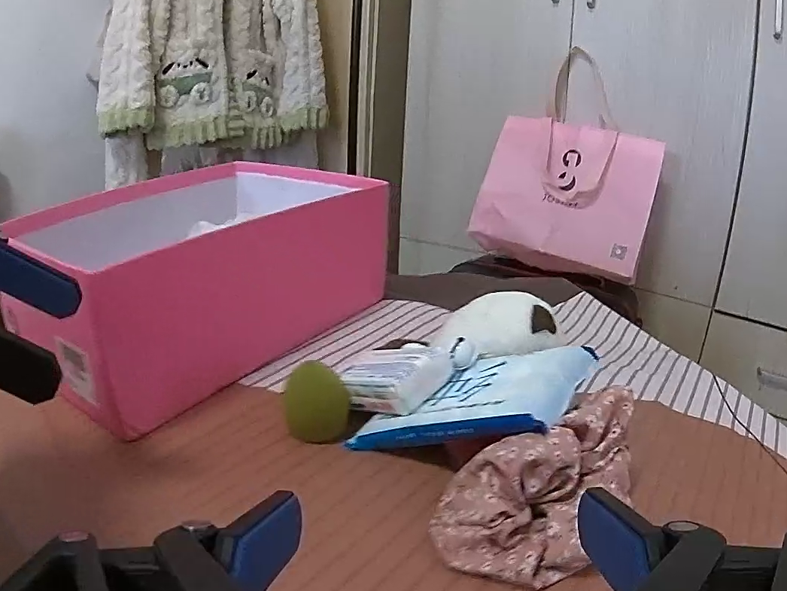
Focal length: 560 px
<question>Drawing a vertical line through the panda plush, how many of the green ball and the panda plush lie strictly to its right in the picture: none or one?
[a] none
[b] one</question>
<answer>a</answer>
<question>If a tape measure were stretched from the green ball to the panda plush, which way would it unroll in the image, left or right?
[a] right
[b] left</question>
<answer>a</answer>
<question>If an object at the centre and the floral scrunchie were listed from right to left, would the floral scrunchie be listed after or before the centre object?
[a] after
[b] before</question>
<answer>b</answer>
